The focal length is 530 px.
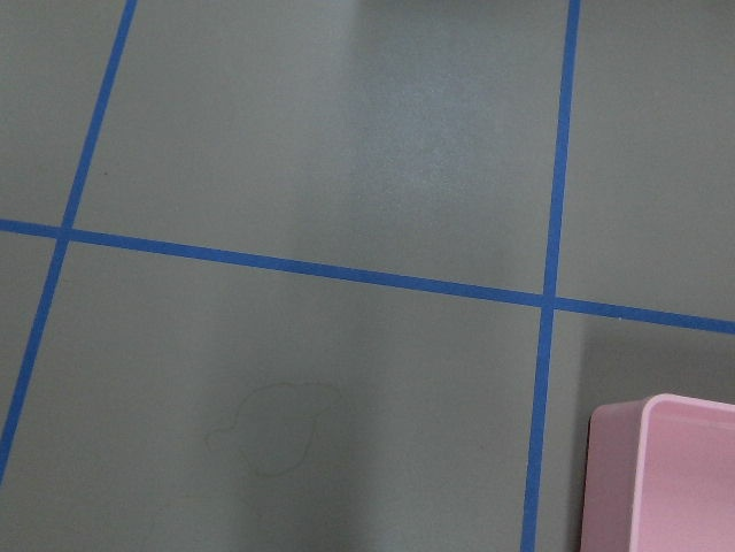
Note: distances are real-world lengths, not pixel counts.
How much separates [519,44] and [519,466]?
1.167 feet

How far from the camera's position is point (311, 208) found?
0.444m

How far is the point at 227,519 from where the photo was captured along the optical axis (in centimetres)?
39.7

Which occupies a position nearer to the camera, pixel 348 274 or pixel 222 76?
pixel 348 274

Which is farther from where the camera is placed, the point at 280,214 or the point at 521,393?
the point at 280,214

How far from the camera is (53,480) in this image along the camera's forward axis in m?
0.406

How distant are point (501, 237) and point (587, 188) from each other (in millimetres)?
85

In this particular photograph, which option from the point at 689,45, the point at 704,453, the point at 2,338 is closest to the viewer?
the point at 704,453

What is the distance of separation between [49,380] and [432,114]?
15.02 inches

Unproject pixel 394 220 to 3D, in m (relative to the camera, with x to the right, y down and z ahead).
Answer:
(0.021, -0.045, 0.440)

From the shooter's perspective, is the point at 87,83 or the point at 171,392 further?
the point at 87,83

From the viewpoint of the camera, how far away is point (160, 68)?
0.475 meters

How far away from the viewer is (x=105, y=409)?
415 millimetres

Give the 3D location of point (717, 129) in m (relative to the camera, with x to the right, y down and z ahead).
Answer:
(0.296, -0.123, 0.449)

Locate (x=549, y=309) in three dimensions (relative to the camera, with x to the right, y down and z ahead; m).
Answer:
(0.144, 0.028, 0.422)

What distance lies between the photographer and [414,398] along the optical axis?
411 millimetres

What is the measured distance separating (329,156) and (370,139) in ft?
0.126

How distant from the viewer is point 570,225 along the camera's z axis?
0.436 metres

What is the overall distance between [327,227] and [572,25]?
0.284 meters

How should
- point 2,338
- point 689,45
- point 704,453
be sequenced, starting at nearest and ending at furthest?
point 704,453
point 2,338
point 689,45

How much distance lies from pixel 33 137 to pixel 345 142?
27.4cm

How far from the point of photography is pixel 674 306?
0.420 meters

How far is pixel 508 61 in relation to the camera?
1.532ft
